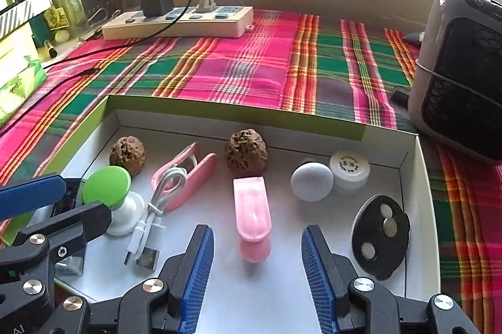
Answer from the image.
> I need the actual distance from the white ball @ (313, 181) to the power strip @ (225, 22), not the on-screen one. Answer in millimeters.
roughly 279 mm
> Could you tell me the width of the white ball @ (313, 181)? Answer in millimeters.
roughly 26 mm
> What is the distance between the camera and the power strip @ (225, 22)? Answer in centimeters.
roughly 33.7 cm
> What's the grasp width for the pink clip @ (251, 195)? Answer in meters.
roughly 0.017 m
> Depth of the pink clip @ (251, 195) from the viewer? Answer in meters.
roughly 0.149 m
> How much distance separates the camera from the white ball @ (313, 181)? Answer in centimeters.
roughly 16.0 cm
